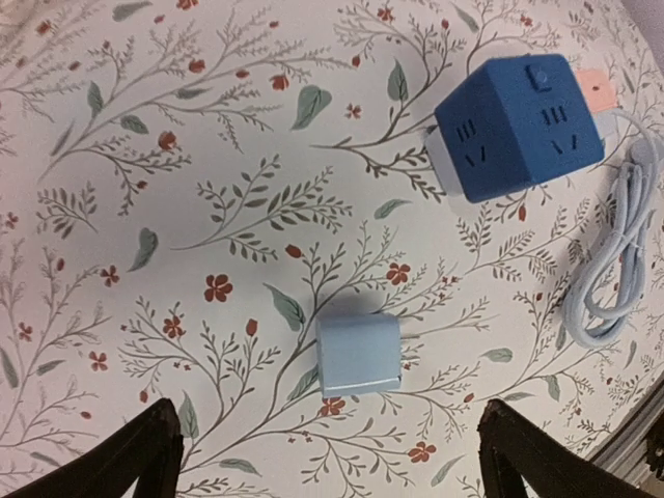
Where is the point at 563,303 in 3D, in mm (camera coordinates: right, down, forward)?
(171, 44, 217)

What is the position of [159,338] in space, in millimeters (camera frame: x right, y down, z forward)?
(-99, 55, 185)

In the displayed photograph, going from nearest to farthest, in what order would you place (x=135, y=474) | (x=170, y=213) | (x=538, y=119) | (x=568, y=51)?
(x=135, y=474) < (x=538, y=119) < (x=170, y=213) < (x=568, y=51)

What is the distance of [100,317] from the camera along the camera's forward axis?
0.592ft

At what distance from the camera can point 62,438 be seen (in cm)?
17.0

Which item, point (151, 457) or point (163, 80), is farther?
point (163, 80)

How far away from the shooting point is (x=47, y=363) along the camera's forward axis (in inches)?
6.78

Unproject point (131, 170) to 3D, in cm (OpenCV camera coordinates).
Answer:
(-11.9, -4.4, 18.8)

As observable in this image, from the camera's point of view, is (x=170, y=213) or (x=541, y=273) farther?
(x=541, y=273)

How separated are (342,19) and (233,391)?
0.824ft

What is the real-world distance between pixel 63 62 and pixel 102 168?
99 millimetres

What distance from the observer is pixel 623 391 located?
23.1 centimetres

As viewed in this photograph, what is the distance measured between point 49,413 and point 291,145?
0.24 metres

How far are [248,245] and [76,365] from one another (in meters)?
0.14

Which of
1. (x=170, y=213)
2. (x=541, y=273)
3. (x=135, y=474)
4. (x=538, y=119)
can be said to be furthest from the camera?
(x=541, y=273)

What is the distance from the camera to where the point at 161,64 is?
19.3 cm

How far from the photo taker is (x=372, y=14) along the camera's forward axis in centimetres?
21.5

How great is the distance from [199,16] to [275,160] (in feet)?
0.40

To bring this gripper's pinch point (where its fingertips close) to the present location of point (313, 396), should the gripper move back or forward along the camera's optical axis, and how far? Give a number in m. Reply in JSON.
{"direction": "forward", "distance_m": 0.103}

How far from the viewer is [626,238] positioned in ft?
0.66

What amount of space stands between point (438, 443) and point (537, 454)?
16.8 centimetres

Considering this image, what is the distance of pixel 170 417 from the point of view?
8.8 centimetres

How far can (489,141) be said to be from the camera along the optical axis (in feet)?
0.48

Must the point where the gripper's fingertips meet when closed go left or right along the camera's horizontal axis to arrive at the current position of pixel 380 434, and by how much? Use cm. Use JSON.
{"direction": "right", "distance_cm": 3.2}

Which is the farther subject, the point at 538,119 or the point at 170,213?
the point at 170,213

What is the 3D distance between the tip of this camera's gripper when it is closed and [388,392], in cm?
12.1

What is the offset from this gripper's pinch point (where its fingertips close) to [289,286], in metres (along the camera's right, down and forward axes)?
(-0.022, -0.028, 0.105)
